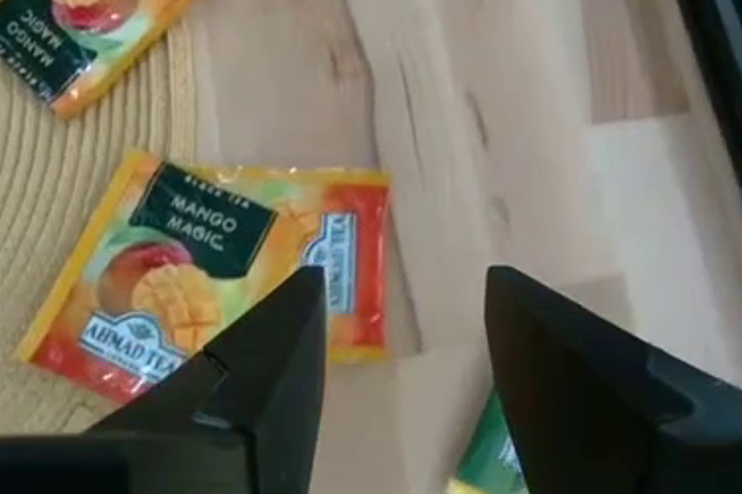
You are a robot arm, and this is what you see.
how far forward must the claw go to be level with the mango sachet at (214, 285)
It's 8.7 centimeters.
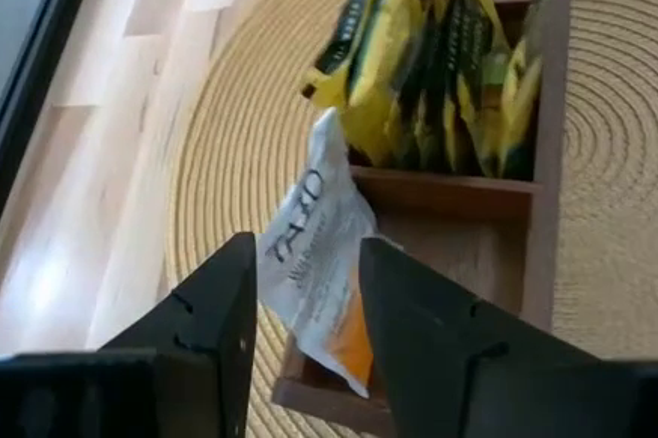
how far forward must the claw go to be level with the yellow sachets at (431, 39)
It's 6.4 centimeters.
